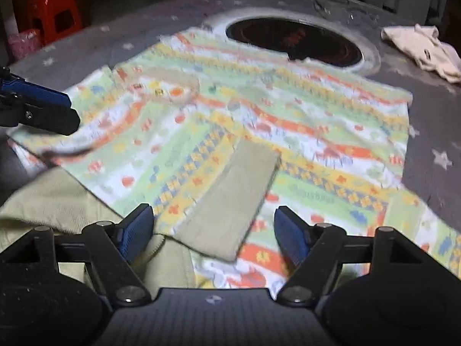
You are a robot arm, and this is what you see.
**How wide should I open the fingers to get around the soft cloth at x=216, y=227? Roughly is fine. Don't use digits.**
three centimetres

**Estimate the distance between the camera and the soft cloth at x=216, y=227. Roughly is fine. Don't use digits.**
sixteen centimetres

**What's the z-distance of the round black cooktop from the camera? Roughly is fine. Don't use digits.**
forty-five centimetres

